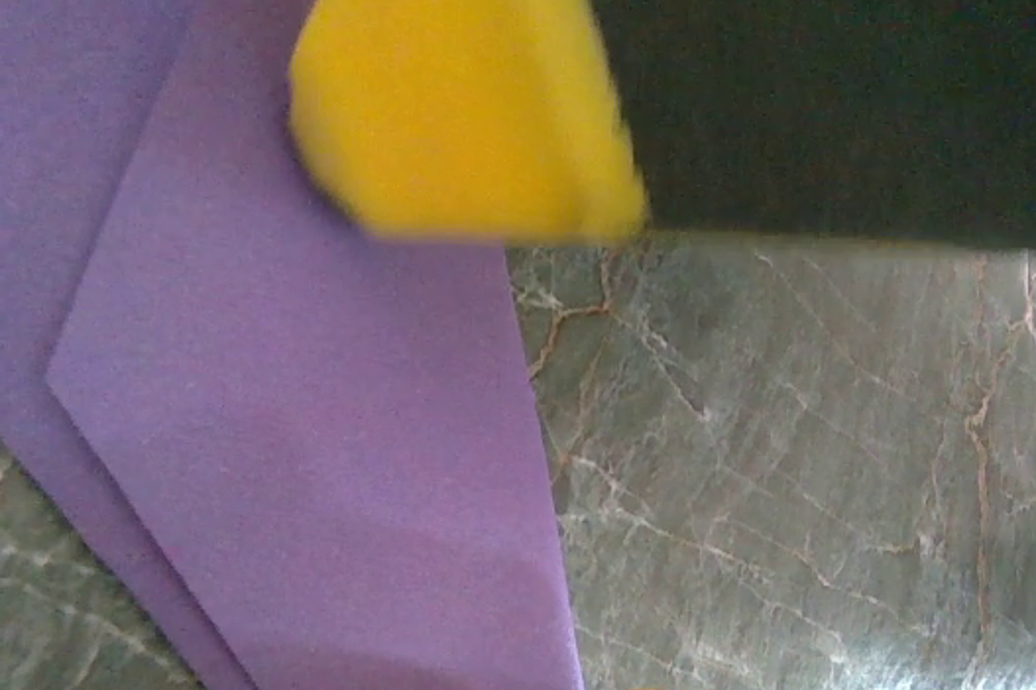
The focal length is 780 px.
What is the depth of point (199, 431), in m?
0.075
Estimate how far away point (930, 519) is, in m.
0.154
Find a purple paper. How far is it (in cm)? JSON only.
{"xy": [299, 392], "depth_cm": 8.0}
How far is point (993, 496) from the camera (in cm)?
17.1
